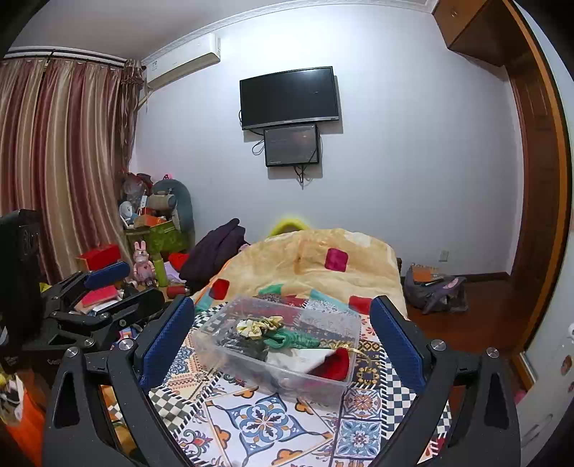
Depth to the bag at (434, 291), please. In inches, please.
Close to 45.8 inches.
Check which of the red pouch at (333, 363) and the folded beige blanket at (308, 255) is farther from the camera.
The folded beige blanket is more distant.
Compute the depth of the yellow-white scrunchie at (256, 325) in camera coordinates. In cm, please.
Somewhere near 32.4 centimetres.
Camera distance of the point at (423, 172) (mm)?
I'd estimate 1335 millimetres.
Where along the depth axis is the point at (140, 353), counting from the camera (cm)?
Close to 6.0 centimetres.
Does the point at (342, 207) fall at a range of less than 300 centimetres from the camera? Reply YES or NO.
YES.
